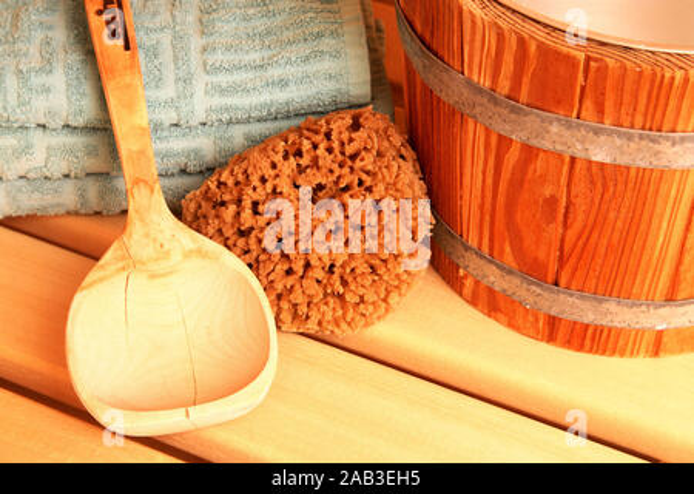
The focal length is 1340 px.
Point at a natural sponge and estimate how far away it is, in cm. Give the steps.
Pixel: (313, 179)
Endpoints: (193, 192), (427, 244)
Apparent size = √((427 - 193)² + (244 - 192)²) = 240 px
True size ≈ 13.0 cm
Distance = focal length · true size / apparent size = 1340 · 13.0 / 240 = 72.6 cm
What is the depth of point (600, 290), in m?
0.71
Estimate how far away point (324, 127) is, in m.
0.73
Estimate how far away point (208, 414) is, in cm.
67.4
